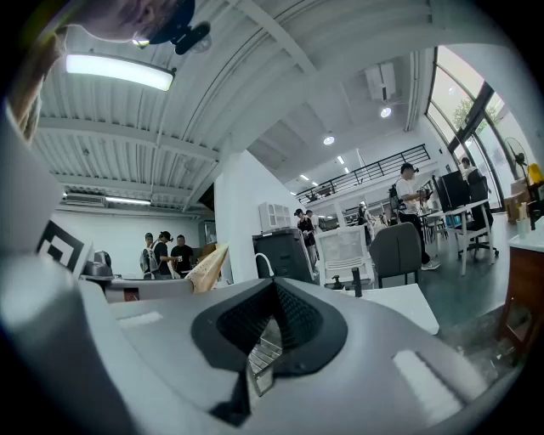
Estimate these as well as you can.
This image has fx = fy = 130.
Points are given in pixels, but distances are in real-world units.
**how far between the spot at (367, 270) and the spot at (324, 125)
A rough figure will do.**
Straight line: 570cm.

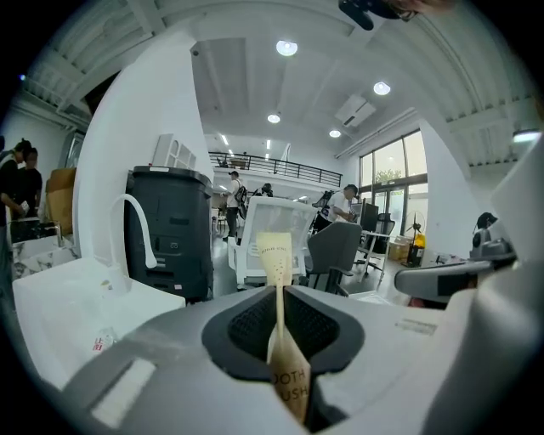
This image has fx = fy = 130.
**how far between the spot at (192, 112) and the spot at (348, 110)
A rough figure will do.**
Straight line: 455cm.

